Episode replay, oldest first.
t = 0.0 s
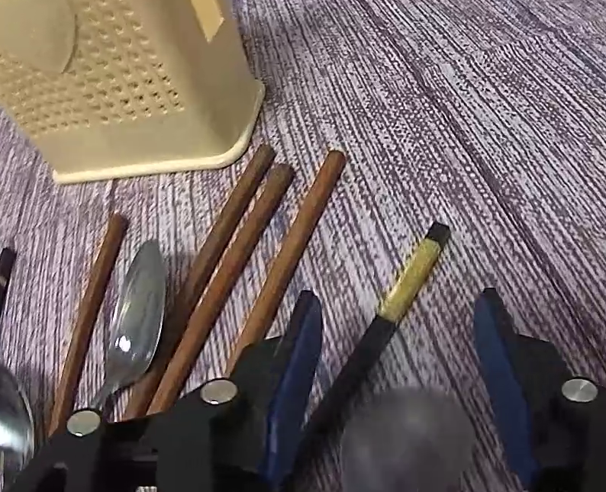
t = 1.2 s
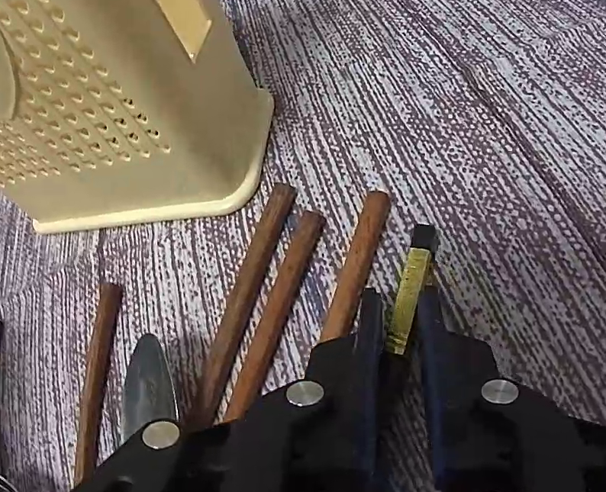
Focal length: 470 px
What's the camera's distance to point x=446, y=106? around 15.8 centimeters
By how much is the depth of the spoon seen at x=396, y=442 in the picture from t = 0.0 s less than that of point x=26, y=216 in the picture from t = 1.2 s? 9.7 centimeters
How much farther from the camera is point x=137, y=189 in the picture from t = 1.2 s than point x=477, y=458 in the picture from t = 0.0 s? 5.1 centimeters
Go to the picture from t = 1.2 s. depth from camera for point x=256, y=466 around 6.6 centimeters
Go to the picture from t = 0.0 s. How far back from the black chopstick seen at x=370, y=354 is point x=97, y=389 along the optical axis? around 2.4 centimeters
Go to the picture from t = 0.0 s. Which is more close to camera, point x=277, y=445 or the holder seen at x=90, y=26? point x=277, y=445
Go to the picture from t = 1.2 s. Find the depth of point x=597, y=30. around 14.9 centimeters
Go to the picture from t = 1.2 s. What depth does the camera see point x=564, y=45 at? around 15.3 centimeters
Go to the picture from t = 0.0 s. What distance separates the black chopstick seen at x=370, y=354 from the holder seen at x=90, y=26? around 15.7 centimeters
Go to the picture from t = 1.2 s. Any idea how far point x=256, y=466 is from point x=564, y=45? around 18.0 centimeters
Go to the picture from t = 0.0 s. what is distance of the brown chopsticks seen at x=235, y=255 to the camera around 17.8 centimeters
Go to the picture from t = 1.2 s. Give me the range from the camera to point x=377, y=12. around 20.0 centimeters
